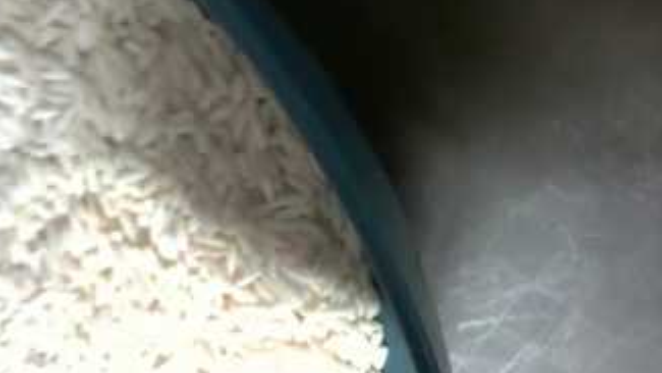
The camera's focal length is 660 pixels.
point (550, 337) depth estimate - 14.1 cm.
point (271, 310) camera range - 12.4 cm.
point (141, 178) camera distance - 12.4 cm.
point (581, 115) depth - 12.5 cm.
point (60, 145) camera distance - 12.6 cm.
est. distance point (581, 115) to point (345, 82) - 4.7 cm.
point (345, 82) depth estimate - 13.0 cm.
